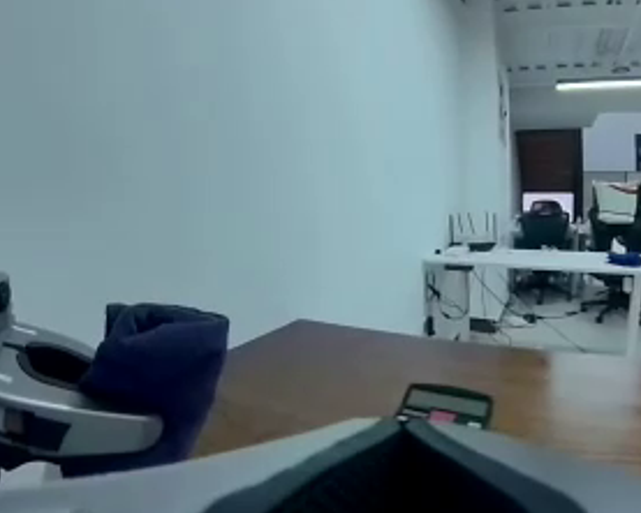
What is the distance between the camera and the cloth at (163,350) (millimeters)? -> 194 millimeters or so.
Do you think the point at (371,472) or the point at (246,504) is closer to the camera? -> It looks like the point at (246,504) is nearer.
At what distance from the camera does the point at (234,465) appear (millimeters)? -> 80 millimeters.
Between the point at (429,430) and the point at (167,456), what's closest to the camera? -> Should be the point at (429,430).
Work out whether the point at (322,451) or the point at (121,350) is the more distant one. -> Farther: the point at (121,350)
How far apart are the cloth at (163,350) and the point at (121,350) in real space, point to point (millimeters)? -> About 25 millimeters apart.
